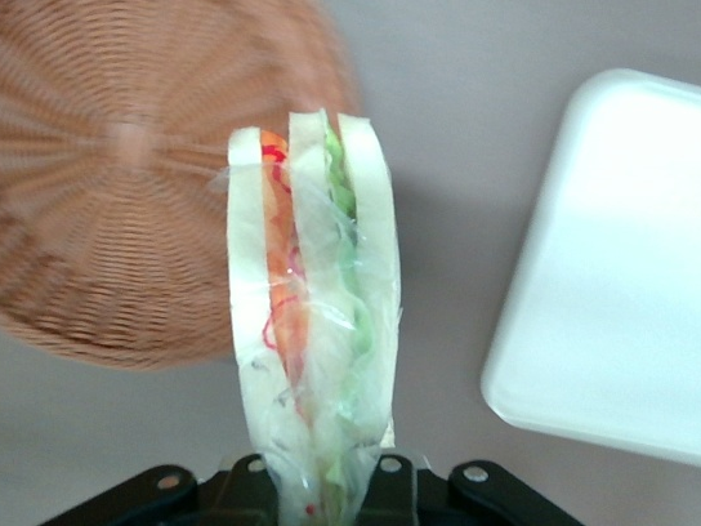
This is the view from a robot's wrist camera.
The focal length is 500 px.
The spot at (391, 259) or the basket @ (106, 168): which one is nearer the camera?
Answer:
the spot at (391, 259)
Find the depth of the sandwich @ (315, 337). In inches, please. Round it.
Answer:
5 in
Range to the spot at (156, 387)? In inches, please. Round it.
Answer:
16 in
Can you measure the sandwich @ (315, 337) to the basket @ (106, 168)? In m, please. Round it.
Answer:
0.29 m
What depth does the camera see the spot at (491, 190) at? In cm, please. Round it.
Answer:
35 cm
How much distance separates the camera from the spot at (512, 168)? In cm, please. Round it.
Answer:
34 cm
